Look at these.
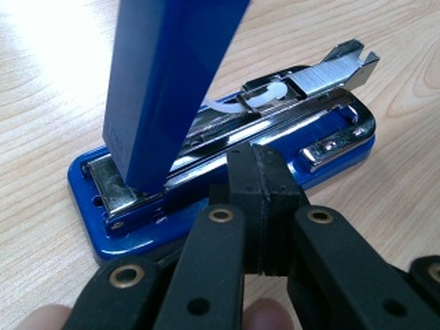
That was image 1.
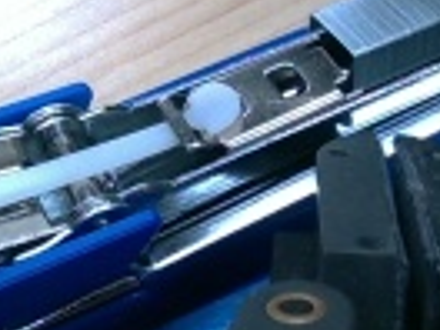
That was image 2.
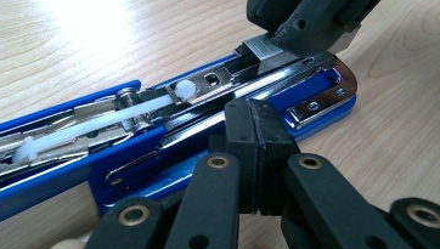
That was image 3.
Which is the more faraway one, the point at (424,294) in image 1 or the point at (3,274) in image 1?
the point at (3,274) in image 1

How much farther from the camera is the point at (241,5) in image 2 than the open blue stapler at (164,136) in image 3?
2.4 inches

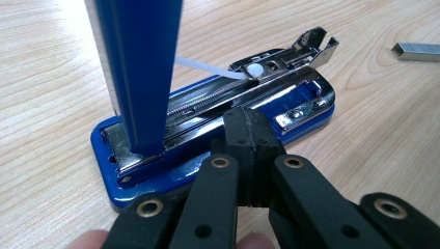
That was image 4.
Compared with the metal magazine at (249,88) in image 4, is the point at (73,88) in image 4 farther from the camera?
yes

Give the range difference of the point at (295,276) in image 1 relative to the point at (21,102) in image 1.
about -2.9 inches

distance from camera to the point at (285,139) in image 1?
about 4.7 inches

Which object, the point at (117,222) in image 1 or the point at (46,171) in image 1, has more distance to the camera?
the point at (46,171) in image 1

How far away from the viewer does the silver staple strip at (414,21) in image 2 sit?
about 4.2 inches

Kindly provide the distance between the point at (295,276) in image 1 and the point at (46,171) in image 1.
about 4.2 inches

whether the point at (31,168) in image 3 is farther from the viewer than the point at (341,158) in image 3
no

